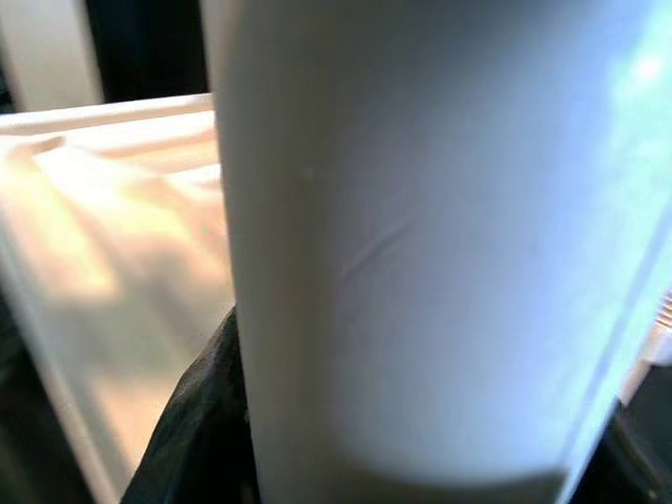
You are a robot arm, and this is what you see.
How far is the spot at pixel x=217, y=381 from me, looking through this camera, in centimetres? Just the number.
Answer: 6.4
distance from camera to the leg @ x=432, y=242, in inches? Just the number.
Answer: 1.9
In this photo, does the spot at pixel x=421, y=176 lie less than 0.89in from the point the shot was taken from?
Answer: no
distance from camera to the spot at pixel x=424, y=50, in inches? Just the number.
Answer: 1.7
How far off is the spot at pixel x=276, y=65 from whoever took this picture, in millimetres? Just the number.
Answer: 48
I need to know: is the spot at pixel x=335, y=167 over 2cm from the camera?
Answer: yes
